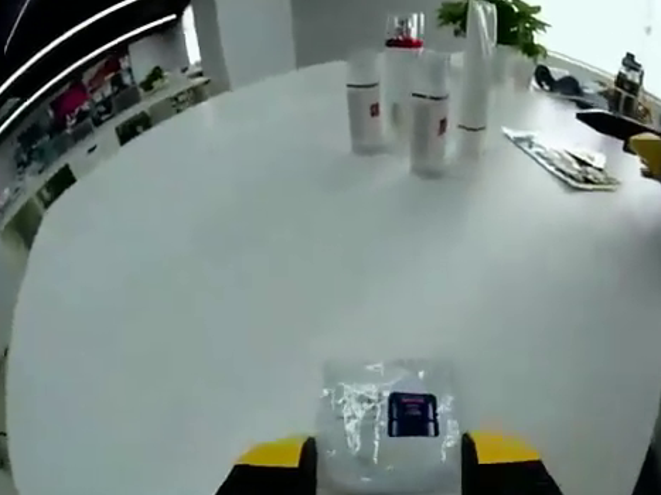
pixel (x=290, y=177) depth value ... 12.4 inches
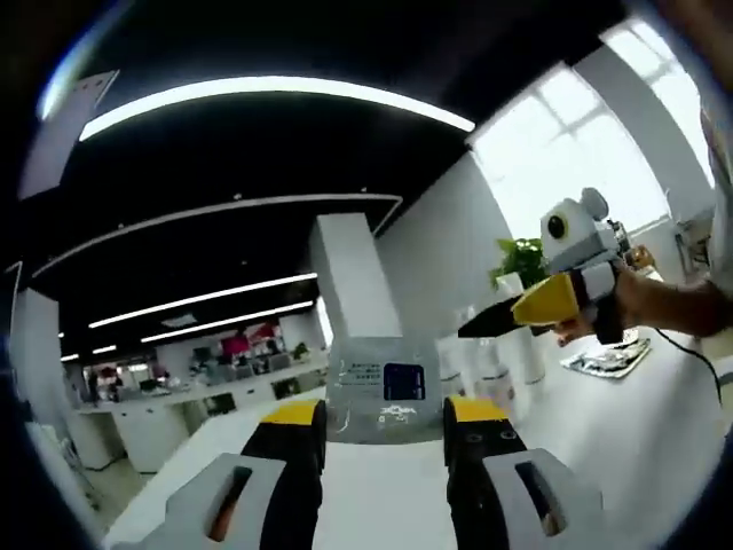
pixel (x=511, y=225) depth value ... 90.0 inches
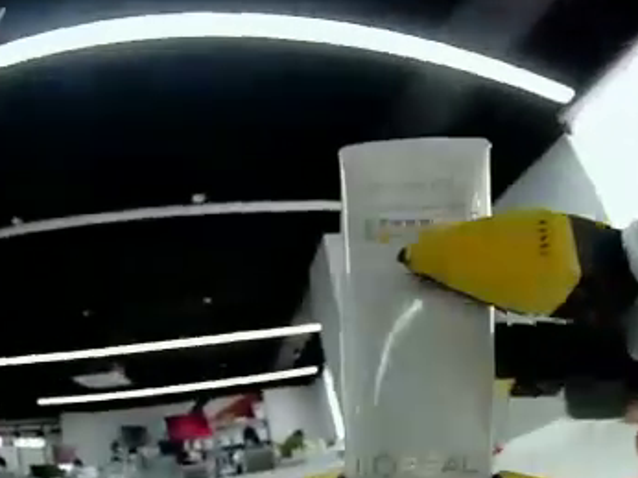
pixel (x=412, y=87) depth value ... 96.8 inches
